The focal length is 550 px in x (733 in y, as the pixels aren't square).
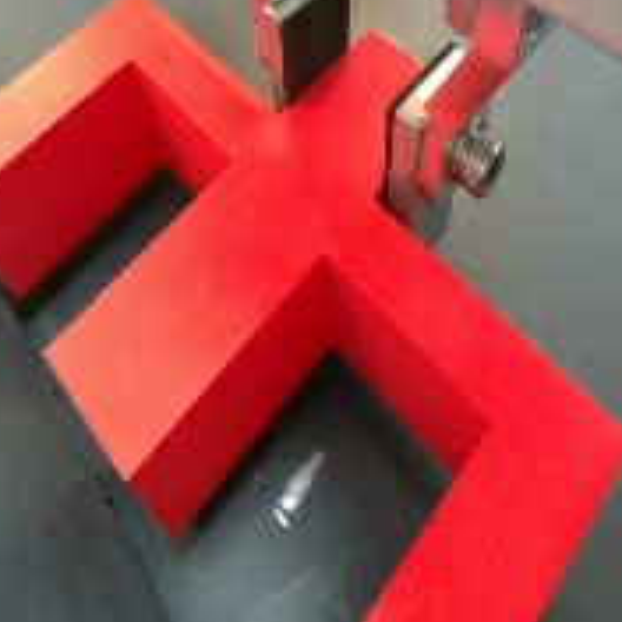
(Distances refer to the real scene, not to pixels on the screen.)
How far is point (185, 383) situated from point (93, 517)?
35 mm

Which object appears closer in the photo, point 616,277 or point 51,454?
point 51,454

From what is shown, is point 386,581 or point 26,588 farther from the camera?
point 386,581

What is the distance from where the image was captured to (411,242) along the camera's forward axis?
12.9cm

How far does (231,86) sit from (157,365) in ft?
0.217

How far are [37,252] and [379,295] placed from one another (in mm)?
111

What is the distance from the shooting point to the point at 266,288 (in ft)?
0.417

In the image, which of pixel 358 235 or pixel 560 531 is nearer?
pixel 560 531

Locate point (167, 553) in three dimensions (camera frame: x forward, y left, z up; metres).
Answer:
(0.138, 0.036, -0.045)

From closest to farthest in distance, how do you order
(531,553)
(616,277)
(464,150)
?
(531,553) < (464,150) < (616,277)

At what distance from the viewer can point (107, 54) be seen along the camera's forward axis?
0.164 meters

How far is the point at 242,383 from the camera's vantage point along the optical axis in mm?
129

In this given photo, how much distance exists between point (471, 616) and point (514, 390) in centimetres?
3.5

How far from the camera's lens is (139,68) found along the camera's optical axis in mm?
162

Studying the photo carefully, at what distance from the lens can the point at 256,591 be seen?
134 mm

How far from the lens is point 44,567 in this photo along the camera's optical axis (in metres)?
0.116

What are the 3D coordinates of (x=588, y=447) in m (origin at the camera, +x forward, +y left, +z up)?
(0.106, -0.055, -0.020)

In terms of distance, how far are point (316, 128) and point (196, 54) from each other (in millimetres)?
43

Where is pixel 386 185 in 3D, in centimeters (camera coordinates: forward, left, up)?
(14.0, -1.9, 2.4)

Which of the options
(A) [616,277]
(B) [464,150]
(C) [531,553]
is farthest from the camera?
(A) [616,277]

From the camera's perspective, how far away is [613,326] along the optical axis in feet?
0.508

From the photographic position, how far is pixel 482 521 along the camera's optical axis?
10.2 cm

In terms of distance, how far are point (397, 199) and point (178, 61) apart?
0.237 ft
